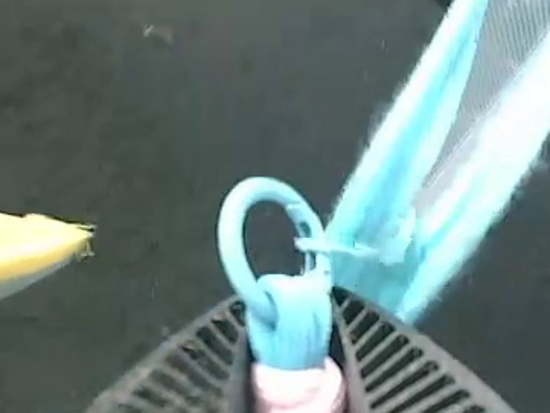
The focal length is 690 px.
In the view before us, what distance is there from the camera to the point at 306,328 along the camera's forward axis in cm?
12.0

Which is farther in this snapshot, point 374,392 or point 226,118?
point 226,118

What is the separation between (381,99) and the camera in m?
0.428

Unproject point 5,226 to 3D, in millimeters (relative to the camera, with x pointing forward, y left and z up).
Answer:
(157, 58, -4)

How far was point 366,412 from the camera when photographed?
0.101m

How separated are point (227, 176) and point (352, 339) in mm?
263

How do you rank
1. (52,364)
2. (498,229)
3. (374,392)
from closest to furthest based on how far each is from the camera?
(374,392) < (52,364) < (498,229)

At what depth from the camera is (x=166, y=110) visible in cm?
39.5

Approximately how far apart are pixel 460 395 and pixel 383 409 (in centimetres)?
1.2

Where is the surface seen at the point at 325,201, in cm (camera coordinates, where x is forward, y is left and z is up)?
(37.7, -2.7, 0.2)

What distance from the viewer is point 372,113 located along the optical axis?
1.377 feet

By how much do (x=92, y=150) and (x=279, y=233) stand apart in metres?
0.107

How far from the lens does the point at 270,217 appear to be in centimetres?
36.6

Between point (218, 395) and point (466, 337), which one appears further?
point (466, 337)

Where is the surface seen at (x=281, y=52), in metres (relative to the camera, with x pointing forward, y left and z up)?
(0.436, -0.004, 0.098)

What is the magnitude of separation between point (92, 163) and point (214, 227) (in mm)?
72

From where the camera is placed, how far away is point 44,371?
306 millimetres

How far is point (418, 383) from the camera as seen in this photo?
0.343 ft

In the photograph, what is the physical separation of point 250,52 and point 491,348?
22.7 centimetres

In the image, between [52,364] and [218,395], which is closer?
[218,395]

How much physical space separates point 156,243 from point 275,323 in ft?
0.768

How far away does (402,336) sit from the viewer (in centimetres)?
11.6

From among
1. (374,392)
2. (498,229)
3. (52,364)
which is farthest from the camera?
(498,229)
